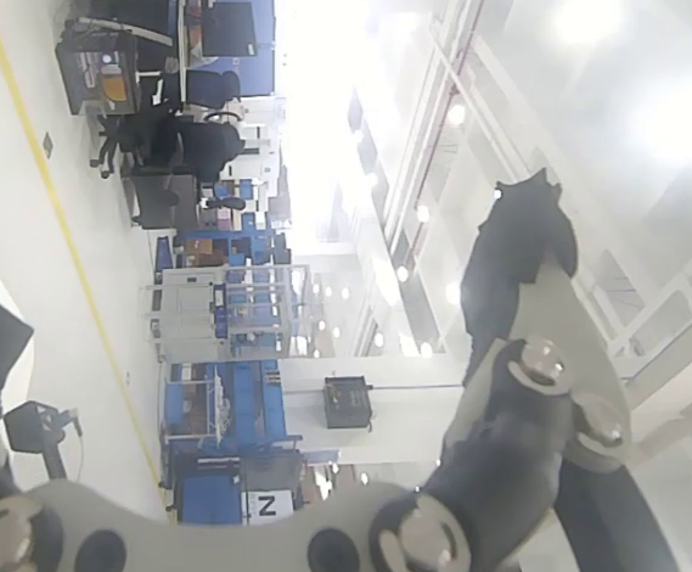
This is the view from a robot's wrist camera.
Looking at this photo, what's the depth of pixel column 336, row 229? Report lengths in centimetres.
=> 706.6 cm
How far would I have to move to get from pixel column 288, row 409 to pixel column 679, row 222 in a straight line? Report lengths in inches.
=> 179.8 in
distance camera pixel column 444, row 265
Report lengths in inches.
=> 293.2 in
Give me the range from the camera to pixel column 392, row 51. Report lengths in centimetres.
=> 636.2 cm
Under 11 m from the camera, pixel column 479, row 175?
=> yep
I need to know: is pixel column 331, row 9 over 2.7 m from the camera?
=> yep
